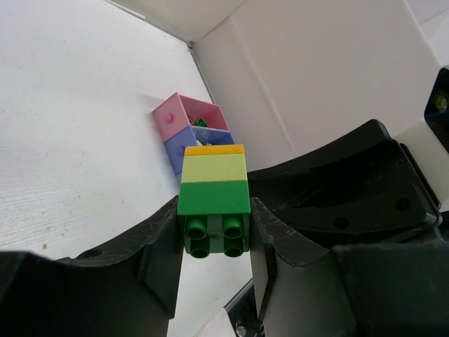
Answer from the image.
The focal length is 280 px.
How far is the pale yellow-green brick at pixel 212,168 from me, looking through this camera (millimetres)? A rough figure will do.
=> 139
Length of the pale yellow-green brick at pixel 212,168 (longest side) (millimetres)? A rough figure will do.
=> 32
